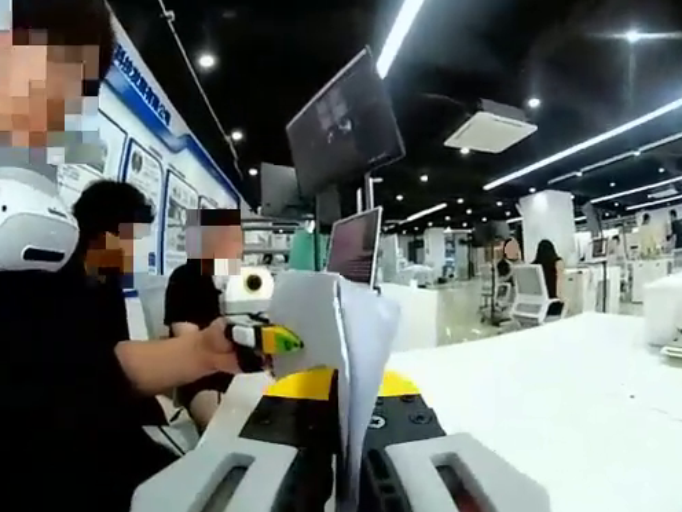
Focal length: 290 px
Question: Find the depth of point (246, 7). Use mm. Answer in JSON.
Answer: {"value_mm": 1575}

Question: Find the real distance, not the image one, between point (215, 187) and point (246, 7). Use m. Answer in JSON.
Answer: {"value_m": 2.887}

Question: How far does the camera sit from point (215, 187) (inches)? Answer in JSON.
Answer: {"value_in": 159.2}

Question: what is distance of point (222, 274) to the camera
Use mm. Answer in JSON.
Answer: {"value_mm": 371}

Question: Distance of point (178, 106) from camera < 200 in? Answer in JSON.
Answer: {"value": true}

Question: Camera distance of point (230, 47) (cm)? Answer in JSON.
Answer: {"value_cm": 203.4}

